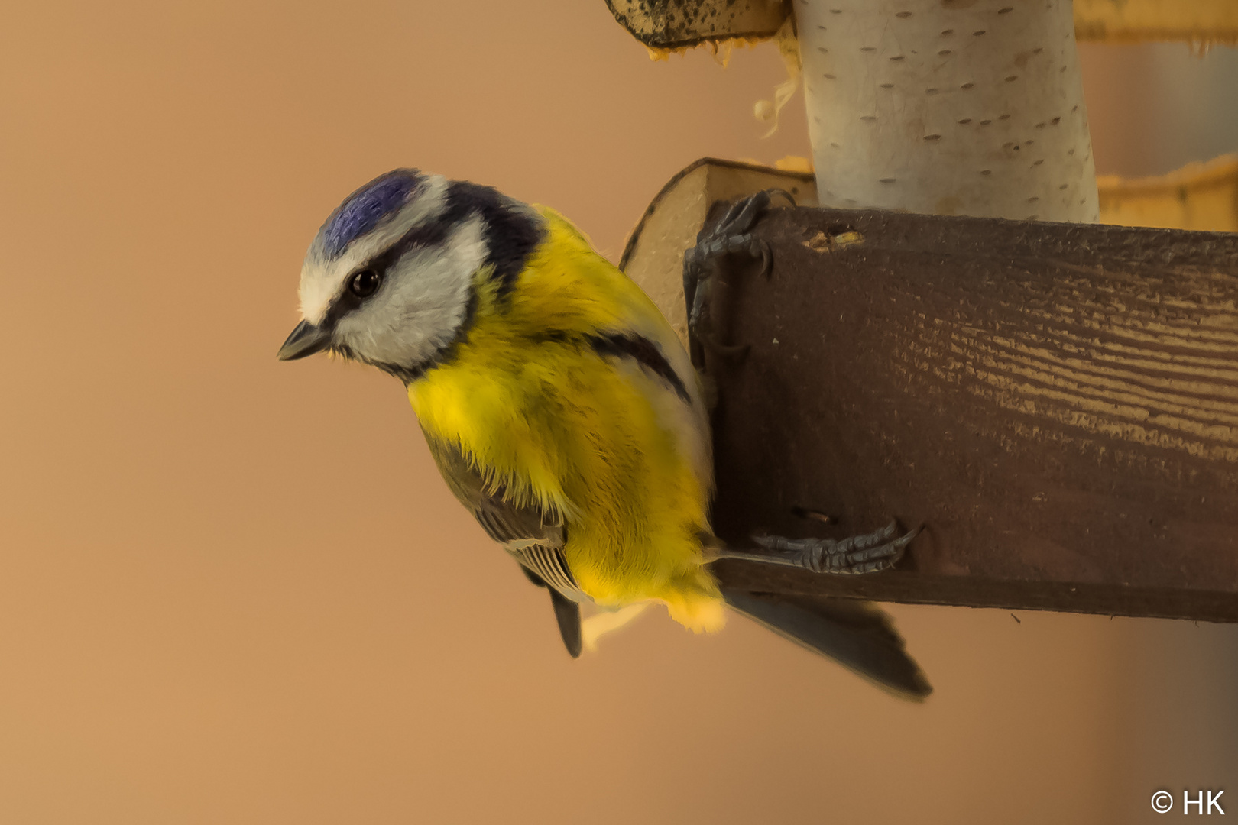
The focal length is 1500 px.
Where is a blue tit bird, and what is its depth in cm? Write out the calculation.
Location: (561, 412)
Edge pixels: (338, 209), (922, 694)
Size in the image = sqrt((922 - 338)^2 + (694 - 209)^2) = 759 px
Physical size ≈ 10.0 cm
Depth = focal length * physical size / size in the image = 1500 * 10.0 / 759 = 19.8 cm
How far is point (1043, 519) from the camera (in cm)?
17.2
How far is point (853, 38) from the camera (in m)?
0.21
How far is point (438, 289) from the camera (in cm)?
19.7
